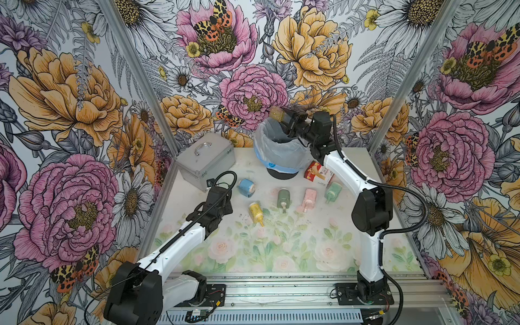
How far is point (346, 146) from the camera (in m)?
1.284
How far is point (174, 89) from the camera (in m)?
0.982
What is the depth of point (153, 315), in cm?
42.3
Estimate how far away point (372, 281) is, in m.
0.643
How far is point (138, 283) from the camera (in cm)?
45.1
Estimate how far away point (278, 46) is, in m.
0.847
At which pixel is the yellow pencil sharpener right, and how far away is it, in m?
(256, 213), 0.882 m
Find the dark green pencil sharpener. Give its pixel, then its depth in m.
(284, 201), 0.928 m
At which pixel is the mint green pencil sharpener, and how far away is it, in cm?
(332, 193), 96.1 cm
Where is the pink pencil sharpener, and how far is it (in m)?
(308, 202), 0.938 m
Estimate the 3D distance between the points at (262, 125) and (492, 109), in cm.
77.4
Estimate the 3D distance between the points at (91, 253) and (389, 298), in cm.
103.9
